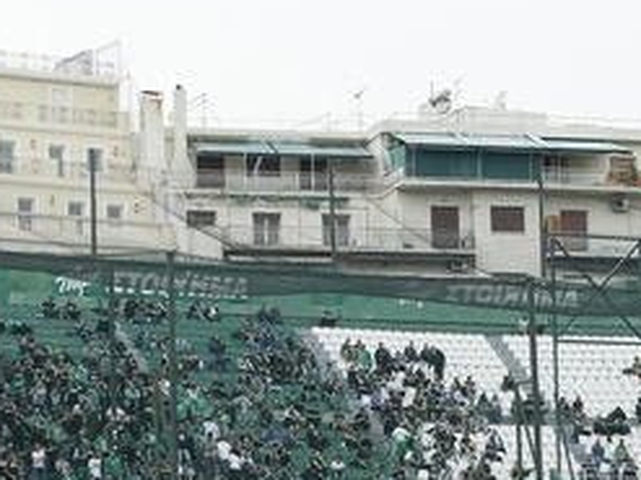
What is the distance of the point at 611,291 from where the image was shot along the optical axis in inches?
2798

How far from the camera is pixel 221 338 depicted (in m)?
74.6

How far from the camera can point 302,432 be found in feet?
233

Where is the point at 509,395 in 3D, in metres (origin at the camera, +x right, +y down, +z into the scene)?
(6.17, 5.07, 77.06)

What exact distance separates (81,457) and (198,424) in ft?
16.4

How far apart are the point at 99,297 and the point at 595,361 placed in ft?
57.0

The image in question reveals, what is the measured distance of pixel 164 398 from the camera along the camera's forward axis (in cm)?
7008

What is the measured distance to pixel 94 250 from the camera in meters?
74.5

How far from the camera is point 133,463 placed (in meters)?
67.0

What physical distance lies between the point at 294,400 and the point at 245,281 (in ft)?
13.2

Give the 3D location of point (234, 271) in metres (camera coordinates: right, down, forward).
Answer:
(-2.56, 0.93, 70.71)

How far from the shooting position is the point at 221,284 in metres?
73.4

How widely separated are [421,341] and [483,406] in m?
4.87

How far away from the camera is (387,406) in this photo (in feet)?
242

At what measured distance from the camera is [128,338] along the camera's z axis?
7378cm

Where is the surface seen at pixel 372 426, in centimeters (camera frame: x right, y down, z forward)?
(160, 575, 7263)
